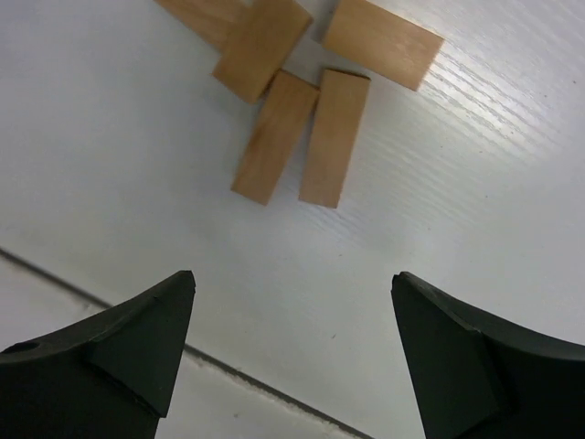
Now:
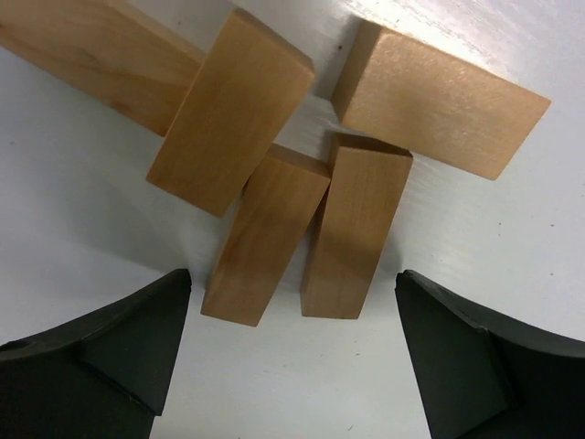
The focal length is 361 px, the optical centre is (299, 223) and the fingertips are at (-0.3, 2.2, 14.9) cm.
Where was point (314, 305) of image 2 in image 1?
[308, 189]
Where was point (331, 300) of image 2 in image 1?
[319, 186]
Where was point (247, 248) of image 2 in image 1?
[264, 139]
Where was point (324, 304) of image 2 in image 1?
[314, 189]
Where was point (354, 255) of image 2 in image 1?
[334, 151]
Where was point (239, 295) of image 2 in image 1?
[257, 176]
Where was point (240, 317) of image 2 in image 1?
[256, 196]
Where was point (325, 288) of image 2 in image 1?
[315, 176]
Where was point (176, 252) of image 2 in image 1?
[222, 134]
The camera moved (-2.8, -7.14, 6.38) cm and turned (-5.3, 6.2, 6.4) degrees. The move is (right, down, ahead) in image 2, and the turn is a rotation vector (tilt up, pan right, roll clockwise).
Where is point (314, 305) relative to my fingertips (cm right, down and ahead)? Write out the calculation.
Same point in image 1: (308, 189)
Lens distortion: small
Corrected for the turn = (308, 189) rotated by (5.3, -6.2, -6.4) degrees = (263, 156)
Parallax in y = 156 - 305 = -149 px
Pixels from centre = 156 - 223 = -67 px
Depth = (focal length × move down - pixels from centre × move ahead) / parallax = (361 × (-7.14) - (-67) × 6.38) / (-149) = (-2577.54 - (-427.46)) / (-149) = -2150.08 / (-149) = 14.4 cm
Right of the camera = (x - centre x) × depth / focal length = (314 - 299) × 14.4 / 361 = 0.6 cm
Down from the camera = (y - centre y) × depth / focal length = (305 - 223) × 14.4 / 361 = 3.3 cm
Offset = (right, down, depth) - fingertips = (0.6, 3.3, 14.4) - (-0.3, 2.2, 14.9) = (0.9, 1.1, -0.5) cm
Would the fingertips close on that exact spot? yes
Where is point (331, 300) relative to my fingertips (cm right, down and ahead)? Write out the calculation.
Same point in image 1: (319, 186)
Lens distortion: small
Corrected for the turn = (319, 186) rotated by (5.3, -6.2, -6.4) degrees = (274, 152)
Parallax in y = 152 - 300 = -148 px
Pixels from centre = 152 - 223 = -71 px
Depth = (focal length × move down - pixels from centre × move ahead) / parallax = (361 × (-7.14) - (-71) × 6.38) / (-148) = (-2577.54 - (-452.98)) / (-148) = -2124.56 / (-148) = 14.4 cm
Right of the camera = (x - centre x) × depth / focal length = (331 - 299) × 14.4 / 361 = 1.3 cm
Down from the camera = (y - centre y) × depth / focal length = (300 - 223) × 14.4 / 361 = 3.1 cm
Offset = (right, down, depth) - fingertips = (1.3, 3.1, 14.4) - (-0.3, 2.2, 14.9) = (1.6, 0.9, -0.5) cm
Would the fingertips close on that exact spot? yes
